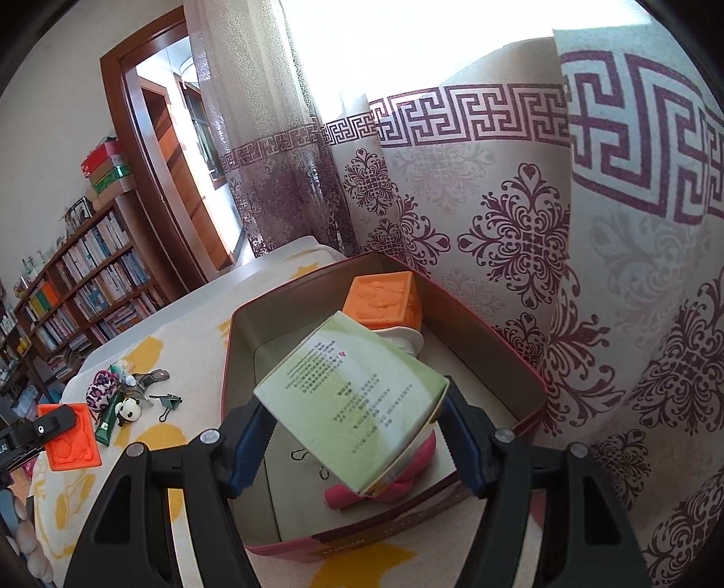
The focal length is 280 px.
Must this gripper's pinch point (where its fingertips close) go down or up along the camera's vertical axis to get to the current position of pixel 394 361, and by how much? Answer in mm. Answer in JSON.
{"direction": "up", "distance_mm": 18}

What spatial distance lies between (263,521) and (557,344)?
7.68 inches

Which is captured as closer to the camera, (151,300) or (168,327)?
(168,327)

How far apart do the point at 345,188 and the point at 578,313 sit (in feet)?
1.771

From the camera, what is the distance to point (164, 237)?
4.223 feet

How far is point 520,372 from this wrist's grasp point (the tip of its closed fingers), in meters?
0.091

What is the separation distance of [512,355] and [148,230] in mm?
1698

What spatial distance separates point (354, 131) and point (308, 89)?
19.8 cm

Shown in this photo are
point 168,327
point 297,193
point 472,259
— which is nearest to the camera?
point 472,259

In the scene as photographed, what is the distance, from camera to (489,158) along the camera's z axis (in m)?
0.185

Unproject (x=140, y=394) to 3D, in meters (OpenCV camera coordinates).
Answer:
(-0.290, 0.115, 0.277)

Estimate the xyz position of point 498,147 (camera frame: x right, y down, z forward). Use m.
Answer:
(0.116, -0.131, 0.176)

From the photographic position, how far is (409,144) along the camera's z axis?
0.671 ft

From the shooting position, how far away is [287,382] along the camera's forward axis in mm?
91

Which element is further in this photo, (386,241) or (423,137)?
(386,241)

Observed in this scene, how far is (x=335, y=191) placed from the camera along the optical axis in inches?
25.31

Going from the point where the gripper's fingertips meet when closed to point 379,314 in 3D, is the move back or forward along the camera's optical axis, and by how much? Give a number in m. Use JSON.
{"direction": "forward", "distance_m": 0.077}

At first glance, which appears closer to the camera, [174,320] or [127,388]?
[127,388]

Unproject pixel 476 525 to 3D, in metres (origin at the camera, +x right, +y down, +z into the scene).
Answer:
(0.069, 0.124, 0.111)

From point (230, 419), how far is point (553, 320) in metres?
0.151

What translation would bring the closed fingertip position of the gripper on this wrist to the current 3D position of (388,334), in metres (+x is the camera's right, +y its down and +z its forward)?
(0.021, -0.019, 0.062)

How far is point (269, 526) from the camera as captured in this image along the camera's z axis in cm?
13.1

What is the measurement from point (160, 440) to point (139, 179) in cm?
154.5

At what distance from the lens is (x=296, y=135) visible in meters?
0.502

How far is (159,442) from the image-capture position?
8.84 inches

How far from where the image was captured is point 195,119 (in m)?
2.360

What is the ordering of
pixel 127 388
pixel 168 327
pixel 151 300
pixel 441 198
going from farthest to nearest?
pixel 151 300
pixel 168 327
pixel 127 388
pixel 441 198
